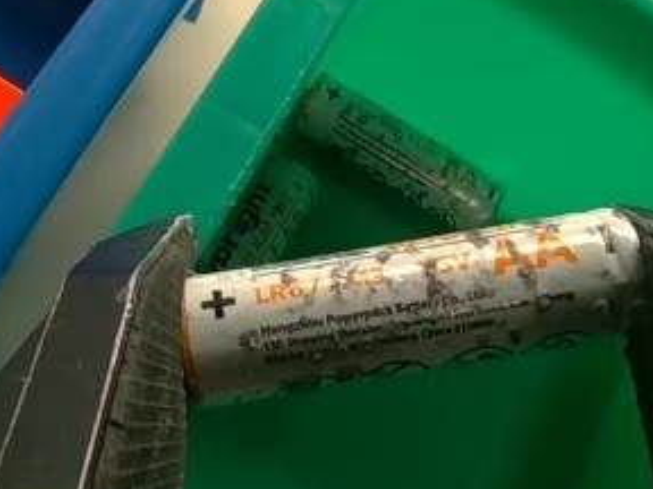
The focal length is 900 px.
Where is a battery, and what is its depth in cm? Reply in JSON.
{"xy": [518, 288], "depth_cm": 9.1}
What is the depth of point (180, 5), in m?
0.13
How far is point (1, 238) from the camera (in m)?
0.11
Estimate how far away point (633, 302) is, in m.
0.09
